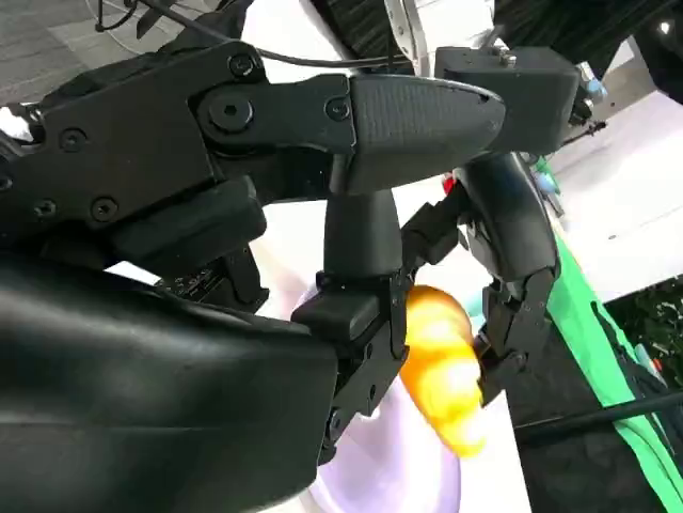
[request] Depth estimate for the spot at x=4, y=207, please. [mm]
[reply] It's 63 millimetres away.
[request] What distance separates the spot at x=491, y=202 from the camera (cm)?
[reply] It's 18 centimetres away.
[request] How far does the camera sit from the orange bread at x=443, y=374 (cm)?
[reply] 19 centimetres or so.
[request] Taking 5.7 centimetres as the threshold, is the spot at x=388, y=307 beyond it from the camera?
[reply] Yes
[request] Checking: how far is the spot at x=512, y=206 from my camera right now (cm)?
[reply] The camera is 17 centimetres from the spot at x=512, y=206.
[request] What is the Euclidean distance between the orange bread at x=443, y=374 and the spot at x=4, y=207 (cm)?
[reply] That's roughly 17 centimetres.
